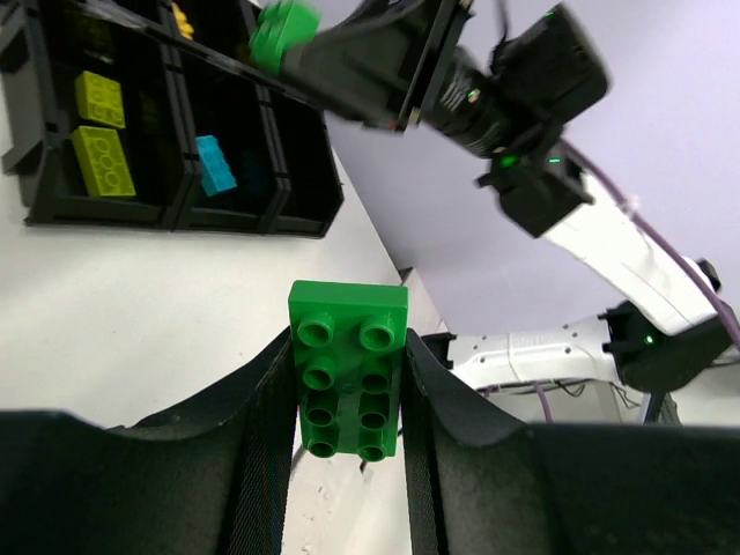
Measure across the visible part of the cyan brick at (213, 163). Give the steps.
Physical size ≈ 6.7 cm
Edge pixels: (205, 135), (222, 192)
Size in the image = √((222 − 205)² + (192 − 135)²) = 59 px
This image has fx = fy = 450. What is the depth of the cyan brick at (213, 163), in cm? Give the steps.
Depth = focal length × physical size ÷ size in the image = 450 × 6.7 ÷ 59 = 51.1 cm
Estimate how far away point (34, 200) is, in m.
0.33
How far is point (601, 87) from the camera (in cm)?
31.4
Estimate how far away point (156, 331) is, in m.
0.43
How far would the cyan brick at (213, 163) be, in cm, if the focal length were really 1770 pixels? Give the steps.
Depth = focal length × physical size ÷ size in the image = 1770 × 6.7 ÷ 59 = 201.0 cm
